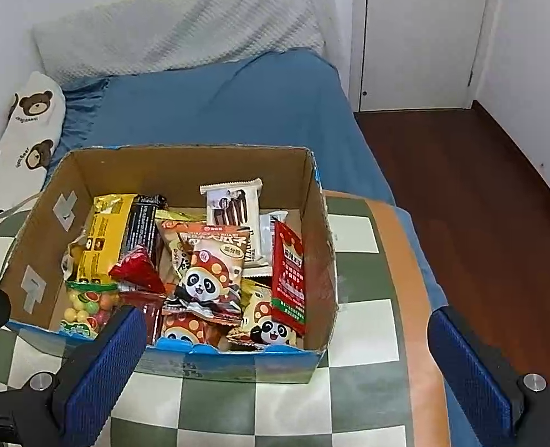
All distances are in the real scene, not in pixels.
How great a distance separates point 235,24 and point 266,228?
56.36 inches

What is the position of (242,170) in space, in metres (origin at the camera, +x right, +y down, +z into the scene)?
(-0.041, -0.067, 0.427)

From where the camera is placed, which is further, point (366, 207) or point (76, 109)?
point (76, 109)

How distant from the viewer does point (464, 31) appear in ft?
5.198

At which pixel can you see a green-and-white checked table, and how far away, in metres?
(266, 444), 0.292 metres

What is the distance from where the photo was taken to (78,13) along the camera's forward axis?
1273 millimetres

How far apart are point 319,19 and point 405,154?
847mm

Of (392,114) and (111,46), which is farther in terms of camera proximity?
(392,114)

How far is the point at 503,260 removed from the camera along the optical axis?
126.9 cm

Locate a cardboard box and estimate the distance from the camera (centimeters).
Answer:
(319,256), 34.7 centimeters

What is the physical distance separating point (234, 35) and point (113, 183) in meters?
1.357

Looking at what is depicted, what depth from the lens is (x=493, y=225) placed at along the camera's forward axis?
1.394 metres

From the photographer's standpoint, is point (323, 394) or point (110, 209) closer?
point (323, 394)

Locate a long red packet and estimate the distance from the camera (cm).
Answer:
[288,272], 37.4 cm

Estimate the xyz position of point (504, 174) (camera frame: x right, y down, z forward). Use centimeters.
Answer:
(129.9, -26.9, 160.3)

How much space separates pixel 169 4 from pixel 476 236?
1.813 metres

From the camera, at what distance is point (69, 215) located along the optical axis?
41.2 centimetres

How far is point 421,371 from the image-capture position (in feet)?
1.054

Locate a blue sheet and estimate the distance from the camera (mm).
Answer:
[222, 101], 1296 mm

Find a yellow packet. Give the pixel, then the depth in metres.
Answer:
(103,236), 0.393 metres

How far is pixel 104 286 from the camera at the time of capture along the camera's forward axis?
14.31 inches

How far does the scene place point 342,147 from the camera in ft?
3.444
